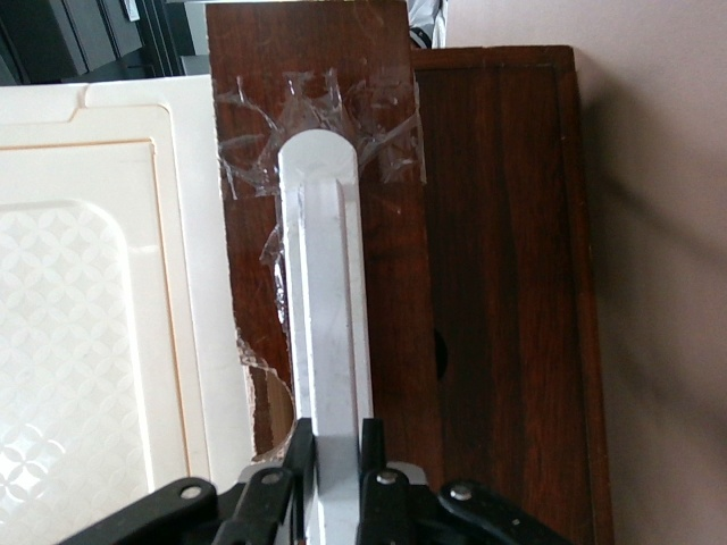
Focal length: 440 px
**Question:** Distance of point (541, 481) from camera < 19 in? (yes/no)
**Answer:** Yes.

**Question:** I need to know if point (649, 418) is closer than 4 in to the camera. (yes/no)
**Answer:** No.

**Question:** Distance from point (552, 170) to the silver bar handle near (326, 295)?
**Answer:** Around 7.0 in.

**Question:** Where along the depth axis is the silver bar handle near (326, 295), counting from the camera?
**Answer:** Around 5.7 in.

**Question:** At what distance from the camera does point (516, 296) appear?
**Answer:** Around 10.3 in.

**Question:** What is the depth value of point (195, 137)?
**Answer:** Around 9.7 in.

